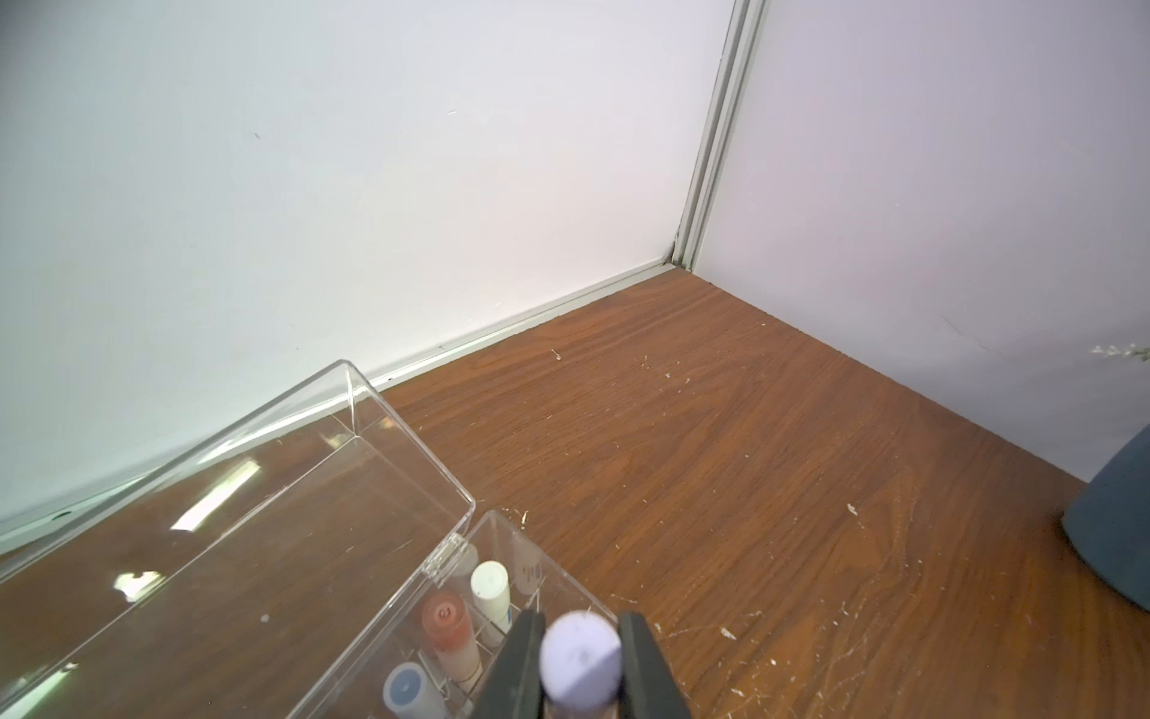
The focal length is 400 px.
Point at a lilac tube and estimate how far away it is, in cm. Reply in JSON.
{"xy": [581, 655], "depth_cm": 7.6}
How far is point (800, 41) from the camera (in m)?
0.456
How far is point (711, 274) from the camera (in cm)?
64.6
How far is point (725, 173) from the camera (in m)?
0.571
